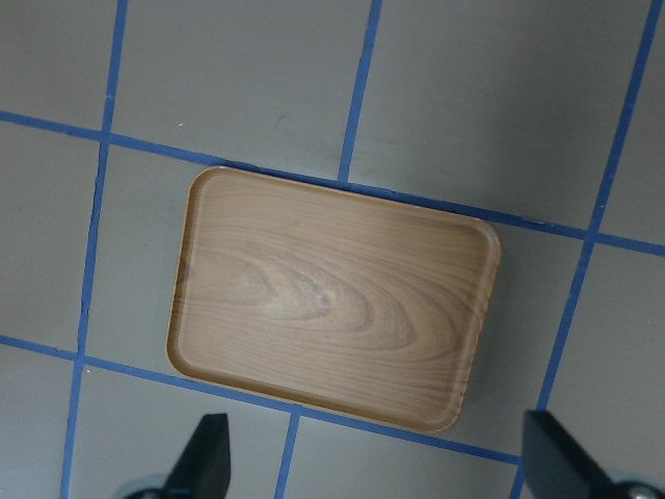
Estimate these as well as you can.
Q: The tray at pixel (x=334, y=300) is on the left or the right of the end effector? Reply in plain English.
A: Relative to the end effector, the tray at pixel (x=334, y=300) falls on the left.
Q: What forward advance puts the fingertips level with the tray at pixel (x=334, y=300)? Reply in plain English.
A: Counting only the direction the gripper points, the tray at pixel (x=334, y=300) is ahead of the jaw tips by 32.2 cm.
